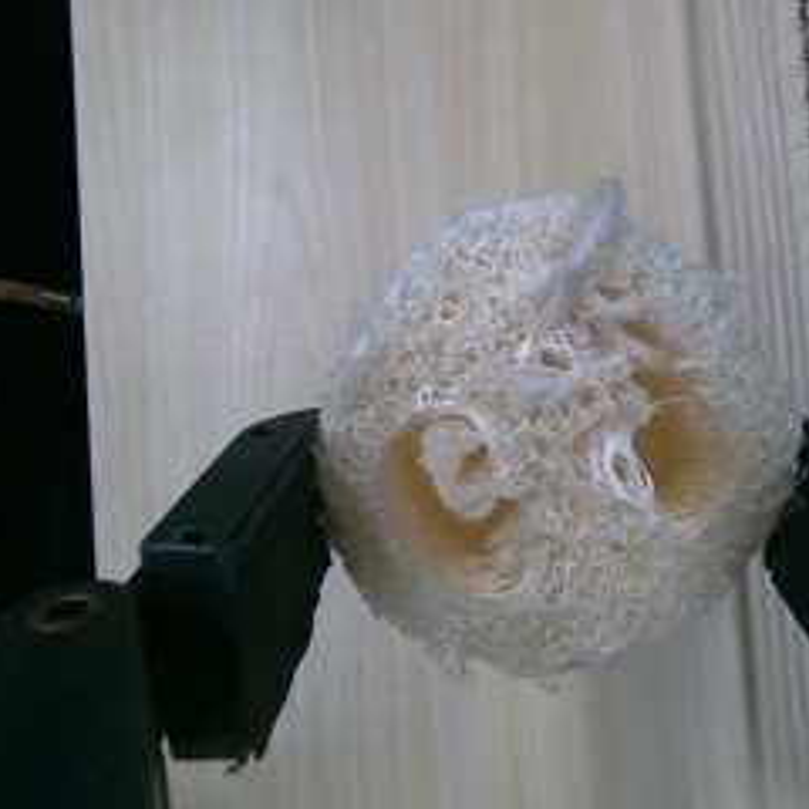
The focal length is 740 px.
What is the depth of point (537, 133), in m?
0.244
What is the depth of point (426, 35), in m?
0.247
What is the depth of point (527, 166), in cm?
24.3
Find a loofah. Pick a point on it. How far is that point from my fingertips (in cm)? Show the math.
Where the fingertips would meet: pixel (535, 447), depth ≈ 11.2 cm
Loofah: pixel (561, 426), depth ≈ 7.5 cm
Ahead = object depth − fingertip depth = 7.5 − 11.2 = -3.7 cm
Right of the fingertips ≈ 0.0 cm
Down from the fingertips ≈ -0.4 cm
Total distance = √(ahead² + right² + down²) = √((-3.7)² + 0.0² + (-0.4)²) = 3.7 cm
